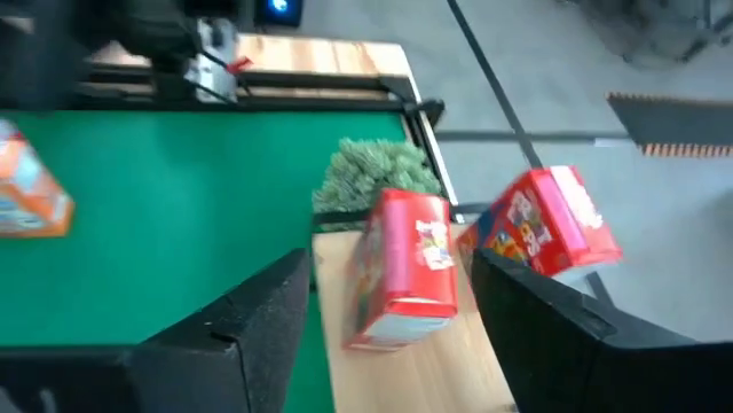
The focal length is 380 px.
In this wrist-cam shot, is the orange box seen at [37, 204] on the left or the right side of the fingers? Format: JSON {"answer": "left"}
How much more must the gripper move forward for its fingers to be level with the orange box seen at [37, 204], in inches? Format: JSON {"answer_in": 10}
